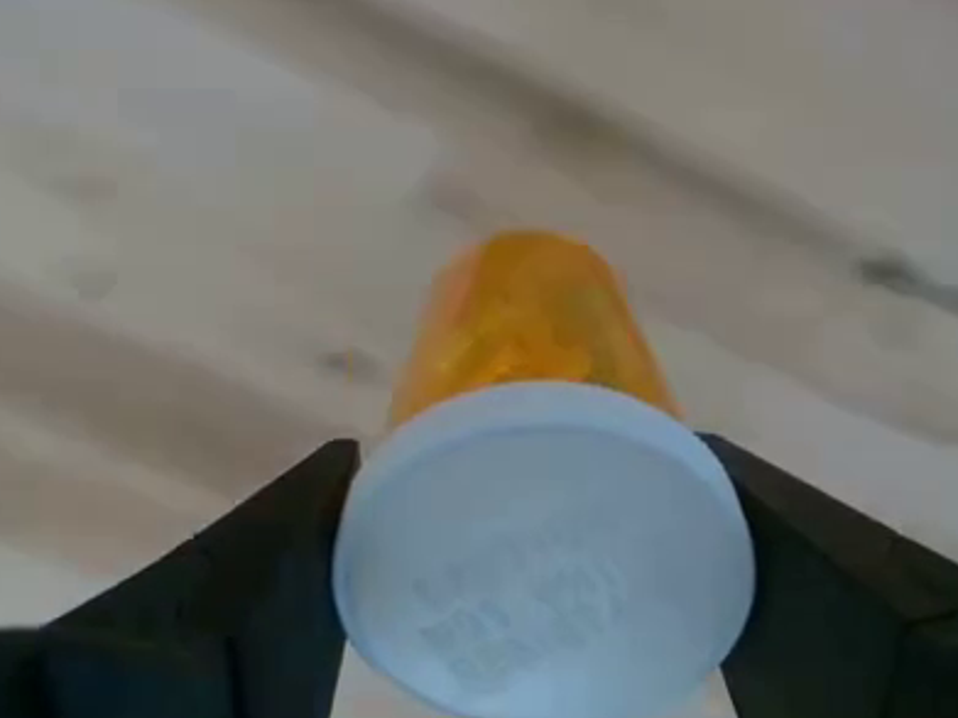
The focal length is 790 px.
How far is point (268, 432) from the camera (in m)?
0.25
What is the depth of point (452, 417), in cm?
8.0
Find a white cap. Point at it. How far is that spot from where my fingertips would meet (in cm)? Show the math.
Where the fingertips would meet: at (516, 473), depth ≈ 10.9 cm
White cap: at (542, 555), depth ≈ 8.2 cm
Forward = object depth - fingertip depth = 8.2 - 10.9 = -2.7 cm
Right of the fingertips ≈ 0.0 cm
Down from the fingertips ≈ 0.4 cm
Distance = √(forward² + right² + down²) = √((-2.7)² + 0.0² + 0.4²) = 2.7 cm
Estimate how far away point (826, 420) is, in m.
0.25
